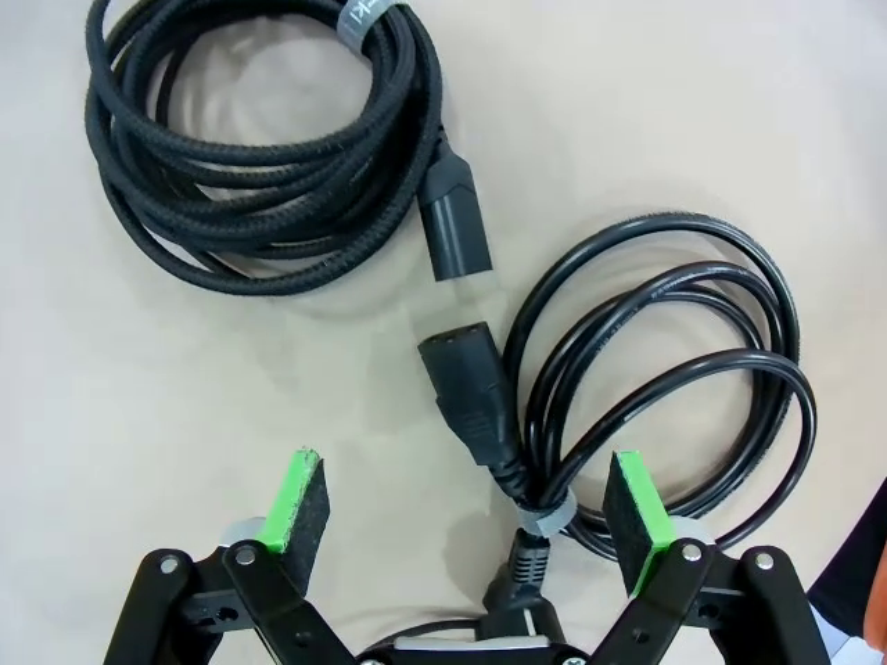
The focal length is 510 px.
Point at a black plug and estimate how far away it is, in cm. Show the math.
Pixel: (470, 395)
Opposite edges: (441, 411), (509, 387)
Span in pixels = √((509 - 441)² + (411 - 387)²) = 72 px
Real span ≈ 2.3 cm
Depth = focal length × real span / span in pixels = 510 × 2.3 / 72 = 16.3 cm
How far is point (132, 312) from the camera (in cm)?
15.5
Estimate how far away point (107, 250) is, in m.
0.148
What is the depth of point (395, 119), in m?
0.124
